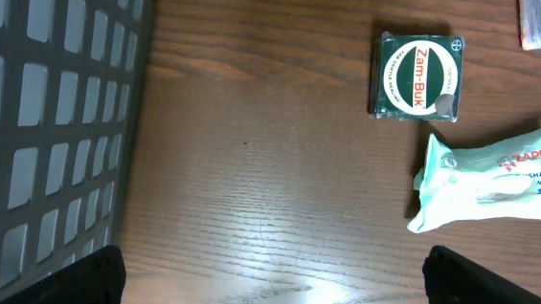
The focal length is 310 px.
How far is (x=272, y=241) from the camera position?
0.914 feet

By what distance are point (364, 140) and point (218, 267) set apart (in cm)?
17.3

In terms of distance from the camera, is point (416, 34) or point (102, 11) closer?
point (102, 11)

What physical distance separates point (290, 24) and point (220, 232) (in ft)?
0.63

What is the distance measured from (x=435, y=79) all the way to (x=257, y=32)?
0.476ft

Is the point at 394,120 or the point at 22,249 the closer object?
the point at 22,249

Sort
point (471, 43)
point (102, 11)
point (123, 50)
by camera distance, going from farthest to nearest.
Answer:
point (471, 43)
point (123, 50)
point (102, 11)

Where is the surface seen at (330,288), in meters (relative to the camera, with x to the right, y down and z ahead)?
(0.055, 0.124, 0.279)

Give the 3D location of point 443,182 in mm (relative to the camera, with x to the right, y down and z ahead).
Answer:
(128, 22, 229)

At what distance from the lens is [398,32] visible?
0.25 meters

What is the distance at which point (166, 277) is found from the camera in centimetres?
28.9

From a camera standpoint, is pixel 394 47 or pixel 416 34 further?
pixel 416 34

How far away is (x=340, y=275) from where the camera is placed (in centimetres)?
27.8

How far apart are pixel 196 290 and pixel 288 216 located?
0.367 ft

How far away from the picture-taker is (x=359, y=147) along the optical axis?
266 millimetres

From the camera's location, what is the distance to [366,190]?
269 mm

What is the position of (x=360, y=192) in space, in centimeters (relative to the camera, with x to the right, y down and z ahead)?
(7.8, 3.5, 26.9)

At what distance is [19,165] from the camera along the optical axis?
0.434ft

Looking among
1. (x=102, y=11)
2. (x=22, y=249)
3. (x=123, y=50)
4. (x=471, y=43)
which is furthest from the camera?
(x=471, y=43)

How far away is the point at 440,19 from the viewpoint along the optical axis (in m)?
0.25

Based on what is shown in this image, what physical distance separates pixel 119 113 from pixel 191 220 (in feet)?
0.37

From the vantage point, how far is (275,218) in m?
0.28

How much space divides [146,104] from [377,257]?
246 mm
